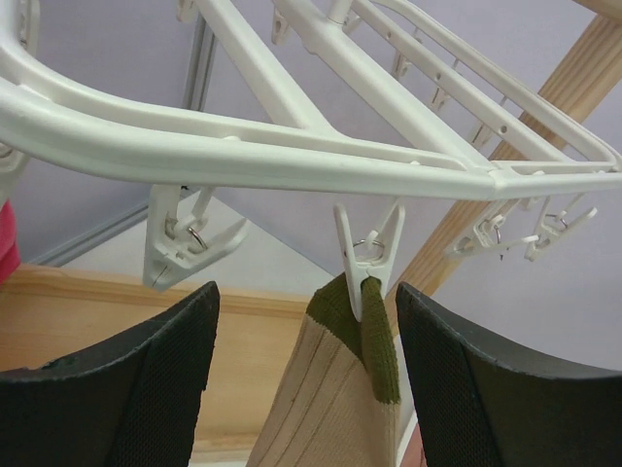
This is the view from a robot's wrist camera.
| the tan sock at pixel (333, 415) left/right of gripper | right |
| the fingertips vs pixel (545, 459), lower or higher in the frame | higher |
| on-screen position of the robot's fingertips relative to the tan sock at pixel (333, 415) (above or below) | above |
